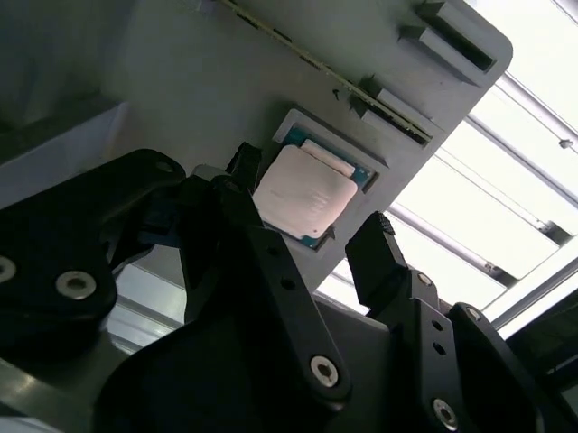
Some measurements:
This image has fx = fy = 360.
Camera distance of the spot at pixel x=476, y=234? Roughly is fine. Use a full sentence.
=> From the viewpoint of this photo, the spot at pixel x=476, y=234 is 0.21 m away.
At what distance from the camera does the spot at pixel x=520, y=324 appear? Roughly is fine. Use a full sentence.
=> The spot at pixel x=520, y=324 sits 0.24 m from the camera.
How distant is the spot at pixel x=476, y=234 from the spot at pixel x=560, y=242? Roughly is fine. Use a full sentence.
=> The spot at pixel x=560, y=242 and the spot at pixel x=476, y=234 sit about 0.05 m from each other.
